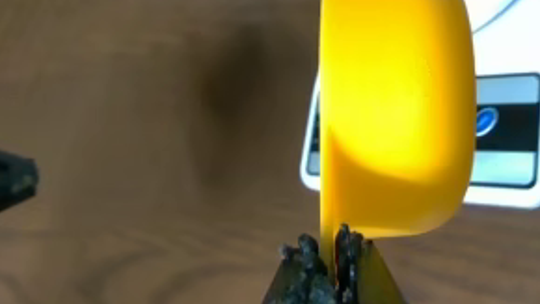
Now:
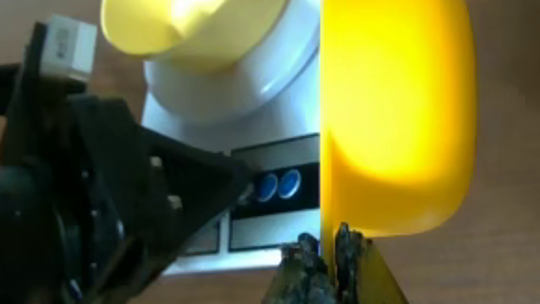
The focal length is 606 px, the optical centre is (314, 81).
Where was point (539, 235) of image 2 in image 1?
out of view
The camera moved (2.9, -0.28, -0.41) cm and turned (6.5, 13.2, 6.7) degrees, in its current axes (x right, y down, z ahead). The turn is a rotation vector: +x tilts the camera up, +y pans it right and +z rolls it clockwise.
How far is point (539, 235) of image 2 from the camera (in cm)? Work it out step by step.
Same point in image 1: out of view, so can't triangulate
Depth ≈ 25.1 cm
